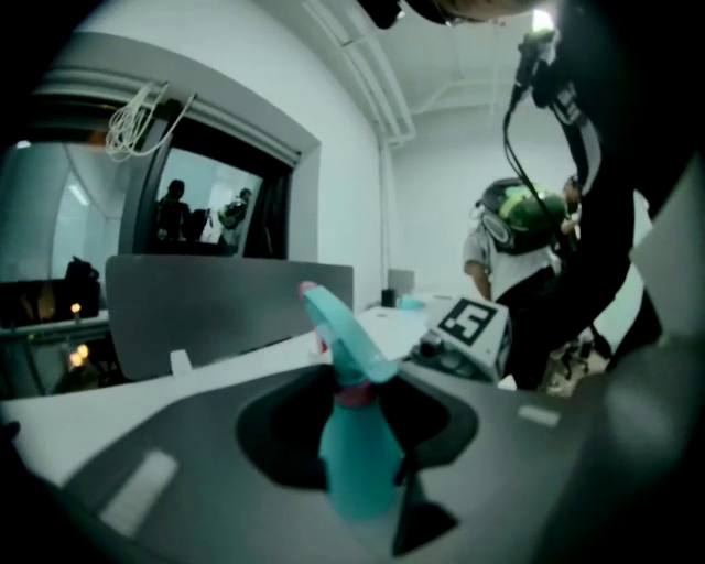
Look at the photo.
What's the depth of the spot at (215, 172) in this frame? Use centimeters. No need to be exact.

74 centimeters

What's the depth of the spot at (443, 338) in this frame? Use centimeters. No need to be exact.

16 centimeters

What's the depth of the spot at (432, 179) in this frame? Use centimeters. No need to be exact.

175 centimeters

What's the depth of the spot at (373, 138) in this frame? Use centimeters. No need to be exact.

159 centimeters

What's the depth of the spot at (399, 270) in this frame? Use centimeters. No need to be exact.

127 centimeters

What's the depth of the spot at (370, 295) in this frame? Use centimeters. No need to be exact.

148 centimeters

